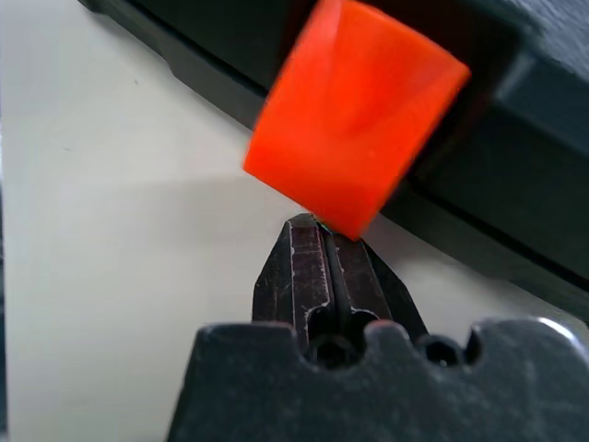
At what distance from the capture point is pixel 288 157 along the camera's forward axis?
0.225 ft

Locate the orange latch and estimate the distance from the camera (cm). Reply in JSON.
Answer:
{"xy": [355, 115], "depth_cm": 6.4}

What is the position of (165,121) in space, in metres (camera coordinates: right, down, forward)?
(-0.041, -0.032, 0.116)

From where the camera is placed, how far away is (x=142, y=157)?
0.112 metres

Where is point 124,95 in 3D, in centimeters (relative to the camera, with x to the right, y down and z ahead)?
(-5.5, -4.1, 11.7)

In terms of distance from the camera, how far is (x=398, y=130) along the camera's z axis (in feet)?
0.208

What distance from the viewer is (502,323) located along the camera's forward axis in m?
0.062

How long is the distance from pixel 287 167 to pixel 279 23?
0.026 metres

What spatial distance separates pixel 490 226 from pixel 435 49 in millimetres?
37

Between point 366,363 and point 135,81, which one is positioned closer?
point 366,363

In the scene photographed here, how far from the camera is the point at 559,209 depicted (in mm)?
66

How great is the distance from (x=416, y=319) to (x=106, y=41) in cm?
13.0

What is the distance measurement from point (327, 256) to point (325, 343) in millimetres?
24

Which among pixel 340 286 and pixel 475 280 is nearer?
pixel 340 286

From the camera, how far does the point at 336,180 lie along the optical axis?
0.222 ft

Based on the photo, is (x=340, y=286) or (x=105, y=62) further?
(x=105, y=62)

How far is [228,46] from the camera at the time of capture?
81 mm

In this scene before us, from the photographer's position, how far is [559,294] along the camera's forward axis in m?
0.081
